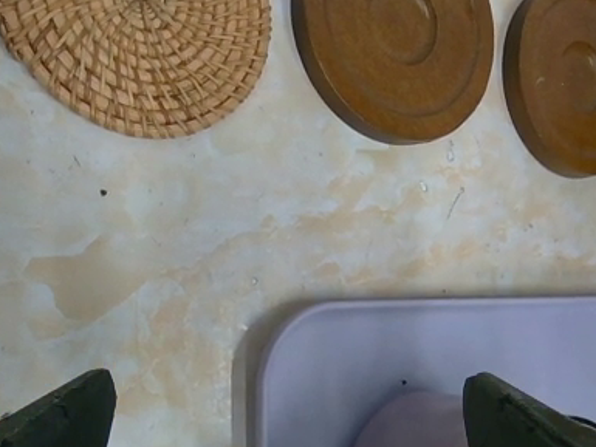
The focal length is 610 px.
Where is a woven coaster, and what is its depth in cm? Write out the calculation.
Location: (144, 31)
Opposite edges: (2, 37), (268, 37)
Size in pixels = 268 − 2 = 266 px
Actual size ≈ 10.1 cm
Distance from the camera = focal length × actual size / size in pixels = 610 × 10.1 / 266 = 23.2 cm
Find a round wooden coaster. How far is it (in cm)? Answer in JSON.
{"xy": [392, 19], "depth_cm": 27.3}
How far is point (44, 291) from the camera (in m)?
0.217
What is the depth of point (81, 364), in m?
0.224
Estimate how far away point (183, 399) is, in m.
0.242
